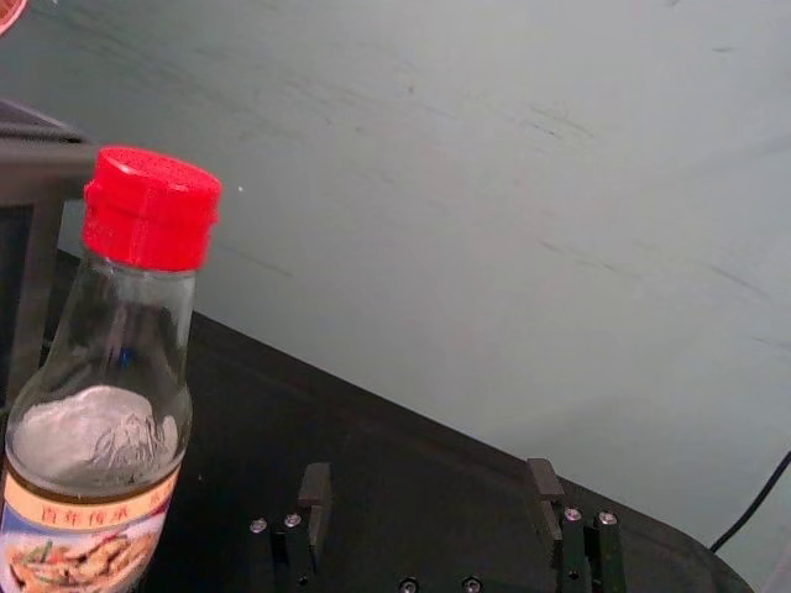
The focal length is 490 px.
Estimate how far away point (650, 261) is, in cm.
62.1
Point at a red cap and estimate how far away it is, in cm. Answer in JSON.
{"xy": [152, 203], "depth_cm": 12.2}
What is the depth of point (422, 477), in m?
0.330
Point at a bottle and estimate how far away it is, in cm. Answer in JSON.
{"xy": [97, 435], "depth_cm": 13.6}
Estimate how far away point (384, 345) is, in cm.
72.0
